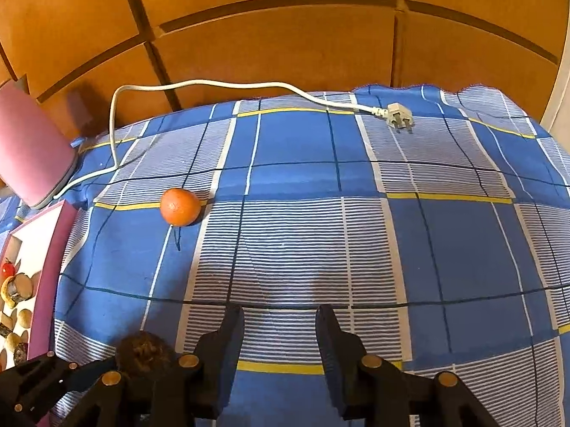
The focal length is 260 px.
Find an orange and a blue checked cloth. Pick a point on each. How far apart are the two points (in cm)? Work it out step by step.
Orange: pixel (179, 206), depth ≈ 22.7 cm
Blue checked cloth: pixel (459, 241), depth ≈ 19.8 cm
Difference in the image plane ≈ 25.6 cm
Depth difference = 22.7 − 19.8 = 2.9 cm
Straight-line distance = √(difference in the image plane² + depth difference²) = √(25.6² + 2.9²) = 25.8 cm
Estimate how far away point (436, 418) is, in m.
0.05
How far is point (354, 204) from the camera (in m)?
0.23
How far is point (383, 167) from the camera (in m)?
0.25
